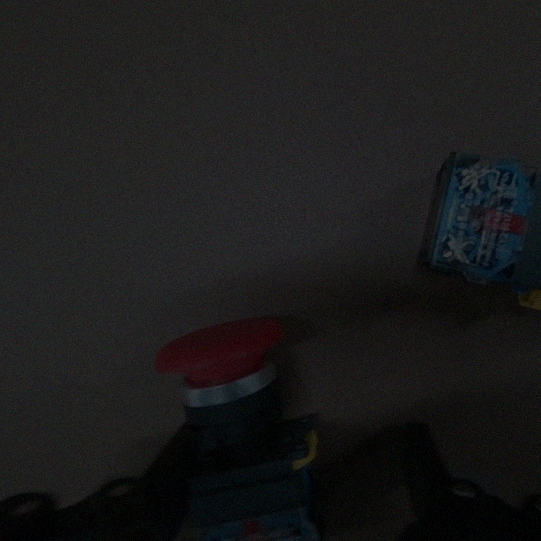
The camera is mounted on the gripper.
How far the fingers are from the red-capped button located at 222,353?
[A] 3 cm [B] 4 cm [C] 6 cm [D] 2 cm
[C]
